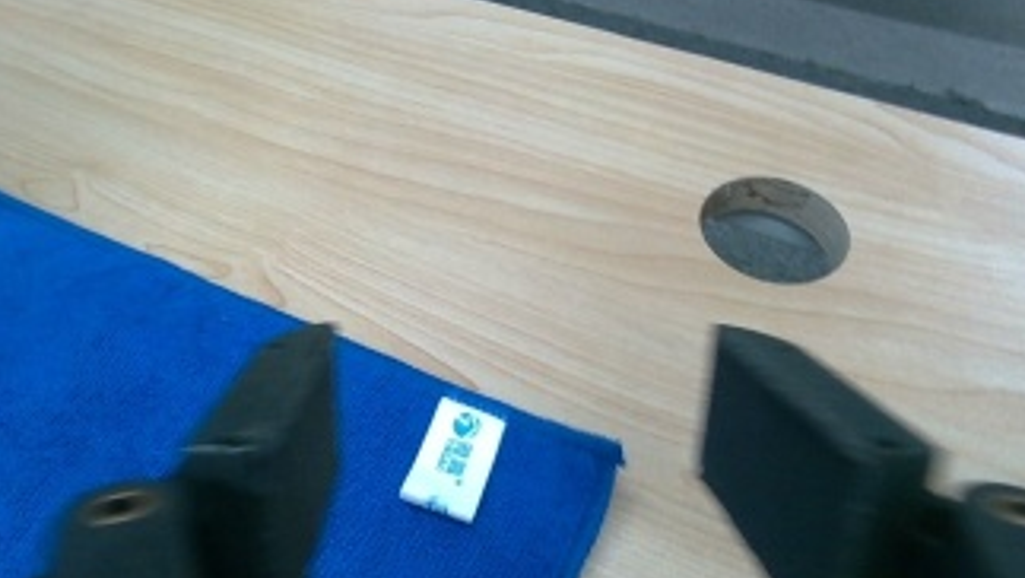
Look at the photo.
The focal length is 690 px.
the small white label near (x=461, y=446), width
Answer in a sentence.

Width-wise, the small white label near (x=461, y=446) comes in at 1.9 cm.

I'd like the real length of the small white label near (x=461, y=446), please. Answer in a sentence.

The true length of the small white label near (x=461, y=446), not its pixel size, is 3.0 cm.

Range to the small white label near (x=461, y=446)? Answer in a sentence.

The small white label near (x=461, y=446) is at a depth of 19.5 cm.

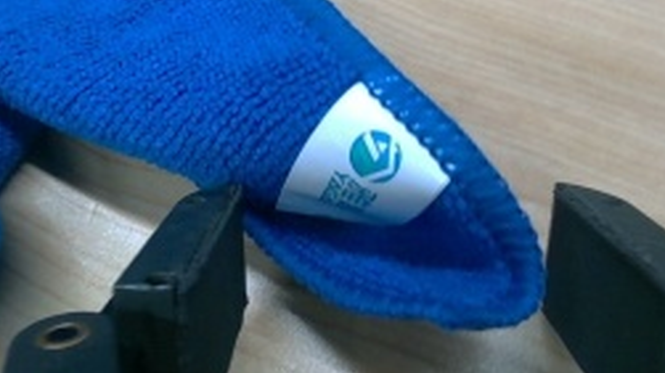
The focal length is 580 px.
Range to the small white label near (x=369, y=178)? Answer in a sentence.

The small white label near (x=369, y=178) is at a depth of 8.8 cm.

